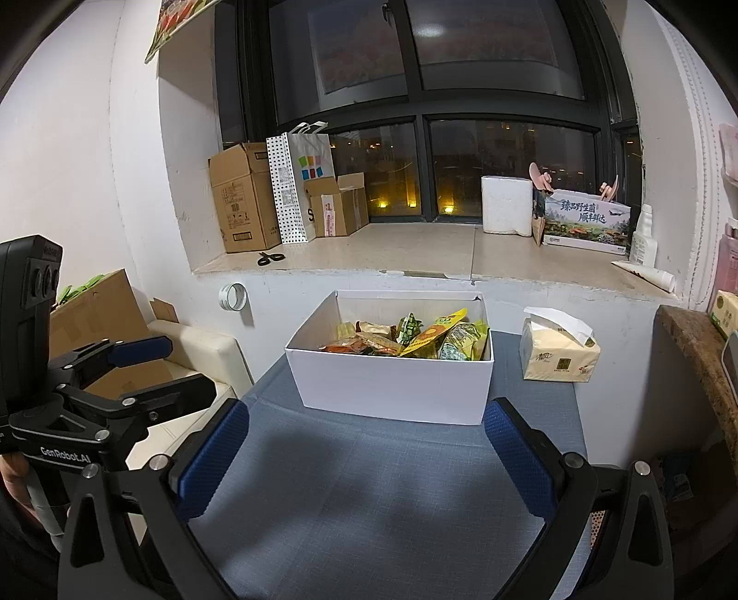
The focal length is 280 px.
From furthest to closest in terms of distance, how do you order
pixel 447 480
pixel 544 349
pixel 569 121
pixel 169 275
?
1. pixel 169 275
2. pixel 569 121
3. pixel 544 349
4. pixel 447 480

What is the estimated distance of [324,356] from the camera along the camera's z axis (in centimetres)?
36.9

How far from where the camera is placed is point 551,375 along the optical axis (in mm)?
396

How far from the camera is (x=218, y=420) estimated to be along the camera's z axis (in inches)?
3.19

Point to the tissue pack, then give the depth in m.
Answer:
[558,355], 0.376 m

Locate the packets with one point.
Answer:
(406, 337)

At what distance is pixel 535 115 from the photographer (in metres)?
0.64

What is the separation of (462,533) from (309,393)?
0.971 feet

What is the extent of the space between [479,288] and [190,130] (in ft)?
3.49

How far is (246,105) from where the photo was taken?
3.060 feet

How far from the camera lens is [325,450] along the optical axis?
363mm

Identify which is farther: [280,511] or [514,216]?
[514,216]

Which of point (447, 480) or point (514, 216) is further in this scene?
point (514, 216)

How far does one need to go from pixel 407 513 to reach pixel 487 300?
42.2cm

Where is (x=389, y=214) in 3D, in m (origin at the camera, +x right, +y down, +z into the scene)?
(0.102, -0.420, 1.084)

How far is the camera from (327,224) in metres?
0.93

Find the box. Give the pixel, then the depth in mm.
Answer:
(392, 383), 361 mm

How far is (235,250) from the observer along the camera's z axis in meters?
0.97

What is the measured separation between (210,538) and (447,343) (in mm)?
423

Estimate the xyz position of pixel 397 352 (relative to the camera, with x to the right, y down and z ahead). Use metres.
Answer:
(0.053, 0.053, 0.450)
